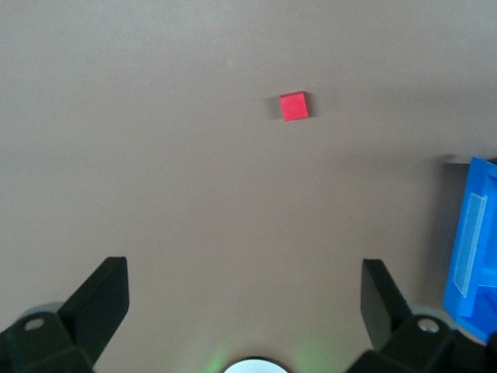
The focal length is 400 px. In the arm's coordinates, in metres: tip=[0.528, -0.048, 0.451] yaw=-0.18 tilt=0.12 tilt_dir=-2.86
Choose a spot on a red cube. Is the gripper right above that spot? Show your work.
Red cube: at (293, 104)
Where the gripper would land: (296, 133)
Gap right in the picture ≈ -0.002 m
Gap up in the picture ≈ 0.046 m
Picture right, in the arm's axes = (cos(yaw), sin(yaw)) = (cos(-0.18), sin(-0.18)) = (0.984, -0.179)
Picture up, in the arm's axes = (-sin(yaw), cos(yaw)) = (0.179, 0.984)
Move = gap right × picture right + gap up × picture up = -0.002 × (0.984, -0.179) + 0.046 × (0.179, 0.984) = (0.006, 0.046) m
Target = tip + move = (0.528, -0.048) + (0.006, 0.046) = (0.534, -0.002) m
Distance to move = √(0.006² + 0.046²) = 0.046 m
Lined up (within 0.02 m)? 0.046 ≥ 0.02, so no
